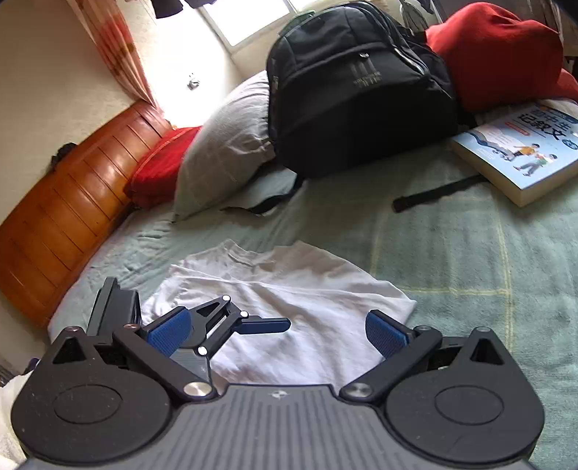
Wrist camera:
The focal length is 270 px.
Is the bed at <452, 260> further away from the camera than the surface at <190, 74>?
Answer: no
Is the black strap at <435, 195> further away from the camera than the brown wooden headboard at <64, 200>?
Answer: no
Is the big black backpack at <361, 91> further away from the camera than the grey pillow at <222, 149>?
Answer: no
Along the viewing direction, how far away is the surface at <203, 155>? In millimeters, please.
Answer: 706
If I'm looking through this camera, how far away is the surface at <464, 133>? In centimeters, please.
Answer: 36.3
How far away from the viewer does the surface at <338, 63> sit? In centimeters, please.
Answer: 37.9
